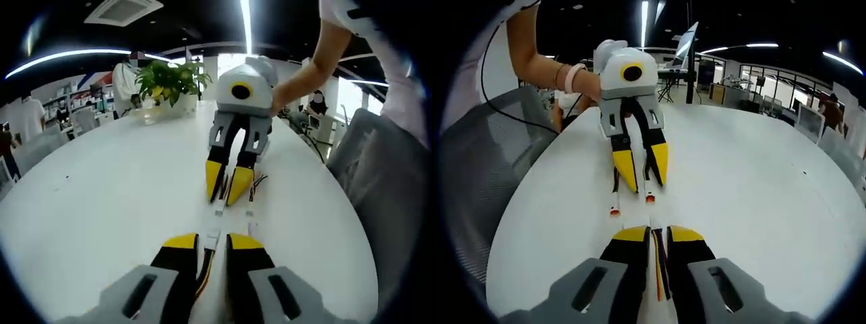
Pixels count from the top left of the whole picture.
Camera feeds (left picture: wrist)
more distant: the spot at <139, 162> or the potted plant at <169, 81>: The potted plant at <169, 81>
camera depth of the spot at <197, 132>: 0.436 m
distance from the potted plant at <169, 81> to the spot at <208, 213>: 0.608 m
